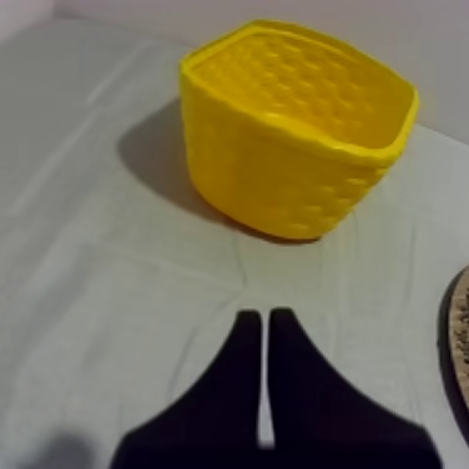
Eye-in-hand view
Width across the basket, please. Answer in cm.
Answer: The basket: about 17.4 centimetres.
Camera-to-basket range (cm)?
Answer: The depth is 55.7 centimetres.
